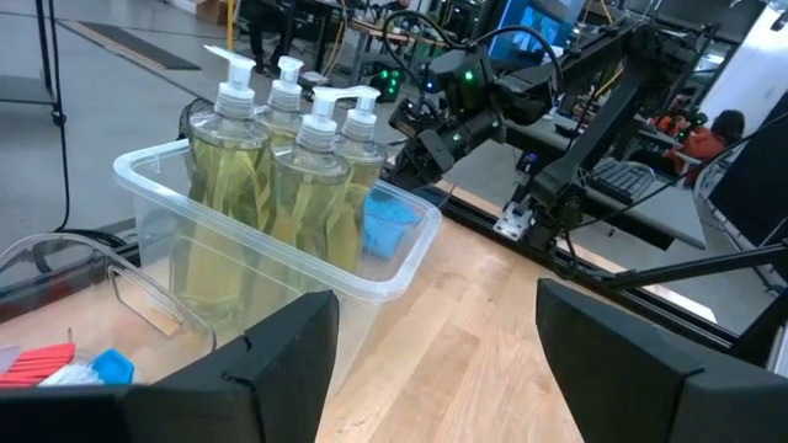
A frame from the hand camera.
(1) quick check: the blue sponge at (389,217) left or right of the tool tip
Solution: Going by the photo, left.
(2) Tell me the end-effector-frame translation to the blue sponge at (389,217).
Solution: Move the gripper 0.020 metres left, 0.090 metres down and 0.331 metres forward.
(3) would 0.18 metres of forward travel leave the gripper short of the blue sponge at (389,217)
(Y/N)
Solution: Y.
